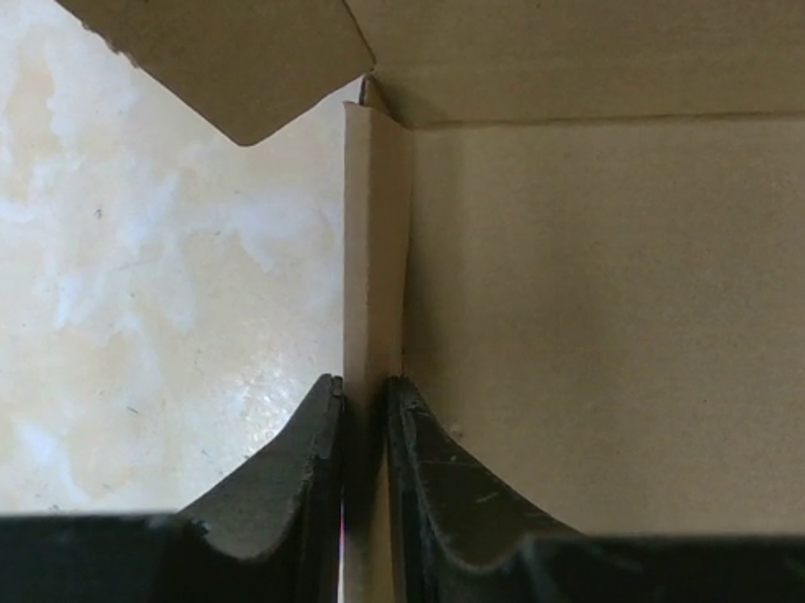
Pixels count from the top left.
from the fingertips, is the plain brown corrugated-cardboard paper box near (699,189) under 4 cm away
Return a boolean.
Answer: False
